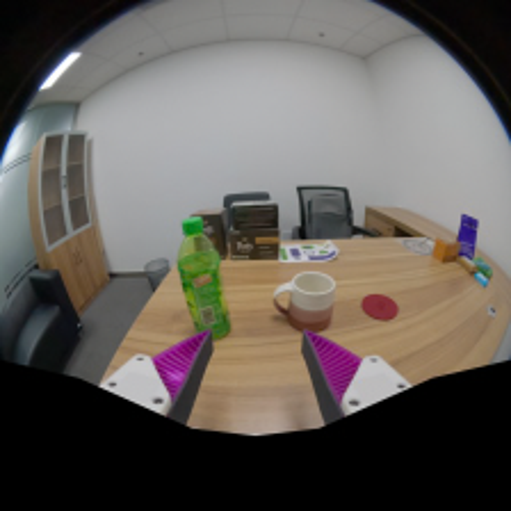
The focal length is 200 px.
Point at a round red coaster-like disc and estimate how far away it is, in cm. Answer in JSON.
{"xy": [375, 306], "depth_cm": 36.3}
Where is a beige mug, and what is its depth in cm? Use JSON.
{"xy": [304, 295], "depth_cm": 30.4}
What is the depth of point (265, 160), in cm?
166.0
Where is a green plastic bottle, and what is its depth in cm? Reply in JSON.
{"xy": [197, 258], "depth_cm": 26.1}
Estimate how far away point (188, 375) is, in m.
0.085
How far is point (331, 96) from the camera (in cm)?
134.4
